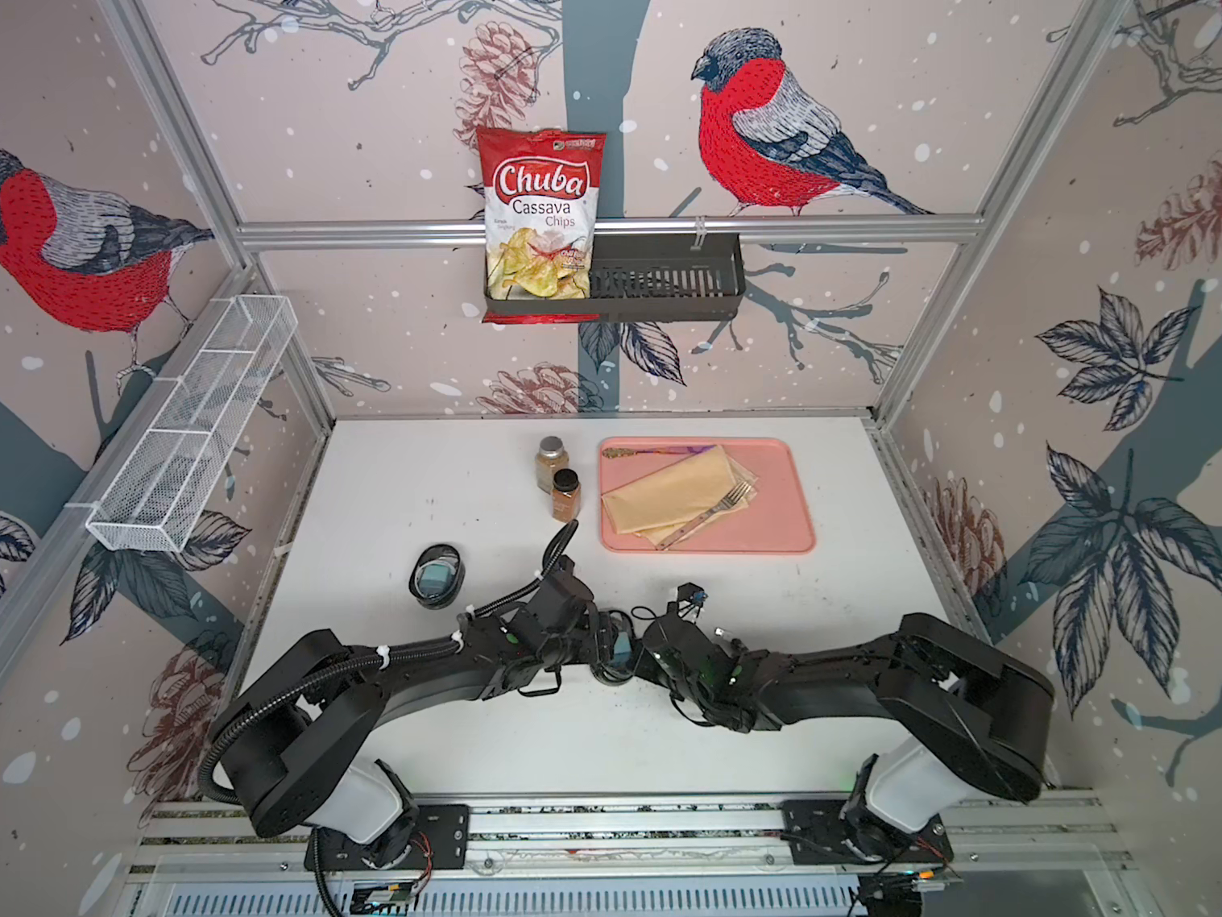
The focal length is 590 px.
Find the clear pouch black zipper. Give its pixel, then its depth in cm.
(437, 575), 96.2 cm
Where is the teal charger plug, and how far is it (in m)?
(434, 579), 0.957 m
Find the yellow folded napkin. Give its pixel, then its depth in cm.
(661, 494), 109.2 cm
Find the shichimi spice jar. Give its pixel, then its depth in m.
(553, 458), 1.038 m
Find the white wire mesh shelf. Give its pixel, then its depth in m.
(150, 500), 0.709 m
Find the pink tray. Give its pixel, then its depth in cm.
(659, 494), 109.2 cm
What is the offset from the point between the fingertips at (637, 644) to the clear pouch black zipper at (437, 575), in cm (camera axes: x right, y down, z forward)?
-32.4, -9.6, 5.5
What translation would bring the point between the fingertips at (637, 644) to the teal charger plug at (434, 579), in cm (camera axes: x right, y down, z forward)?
-32.7, -9.0, 4.9
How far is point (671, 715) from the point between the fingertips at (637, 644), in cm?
11.2
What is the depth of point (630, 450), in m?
1.16
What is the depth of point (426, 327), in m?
1.11
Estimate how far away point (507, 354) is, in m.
1.16
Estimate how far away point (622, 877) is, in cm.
72.5
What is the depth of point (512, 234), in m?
0.87
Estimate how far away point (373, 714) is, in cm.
44.4
